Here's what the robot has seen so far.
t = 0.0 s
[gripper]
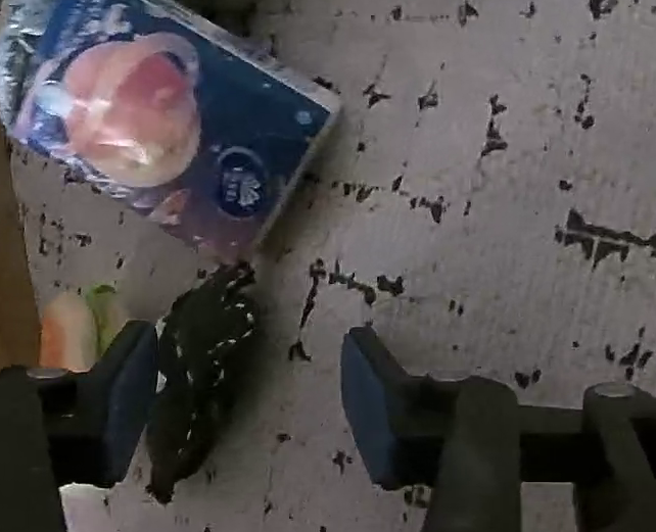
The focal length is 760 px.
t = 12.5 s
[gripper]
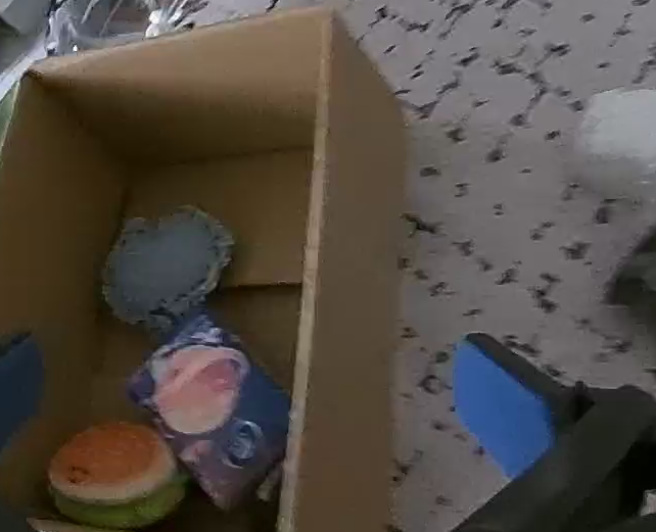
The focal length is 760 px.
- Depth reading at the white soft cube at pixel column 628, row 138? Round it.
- Roughly 11 inches.
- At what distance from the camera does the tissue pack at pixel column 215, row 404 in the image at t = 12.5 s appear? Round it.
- Roughly 12 inches from the viewpoint.
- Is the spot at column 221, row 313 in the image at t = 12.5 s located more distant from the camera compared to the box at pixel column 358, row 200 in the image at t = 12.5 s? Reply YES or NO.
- YES.
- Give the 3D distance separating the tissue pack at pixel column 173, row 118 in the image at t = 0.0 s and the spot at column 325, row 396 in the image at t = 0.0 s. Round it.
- 3 inches
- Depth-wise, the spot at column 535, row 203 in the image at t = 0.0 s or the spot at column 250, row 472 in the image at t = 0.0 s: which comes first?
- The spot at column 535, row 203 in the image at t = 0.0 s is closer.
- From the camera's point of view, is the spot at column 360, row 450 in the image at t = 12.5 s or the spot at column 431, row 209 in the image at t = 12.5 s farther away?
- It would be the spot at column 431, row 209 in the image at t = 12.5 s.
